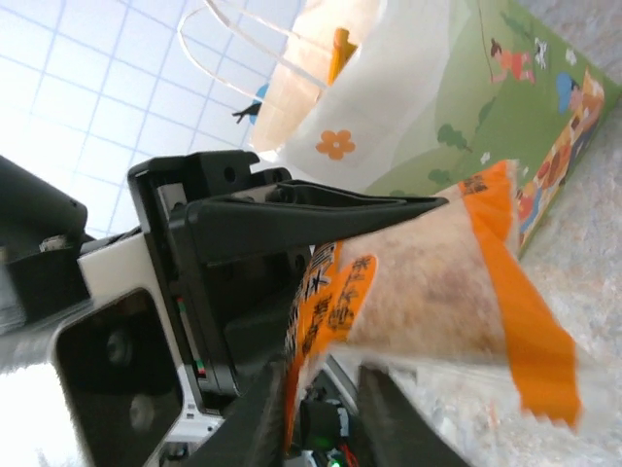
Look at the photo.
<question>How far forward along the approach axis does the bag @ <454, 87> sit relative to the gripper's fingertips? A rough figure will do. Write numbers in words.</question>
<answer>nineteen centimetres</answer>
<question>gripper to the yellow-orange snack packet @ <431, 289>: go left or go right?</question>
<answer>right</answer>
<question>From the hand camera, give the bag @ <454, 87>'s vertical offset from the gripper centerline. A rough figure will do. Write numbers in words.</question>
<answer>up: five centimetres</answer>
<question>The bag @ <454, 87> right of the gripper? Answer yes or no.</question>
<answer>yes</answer>
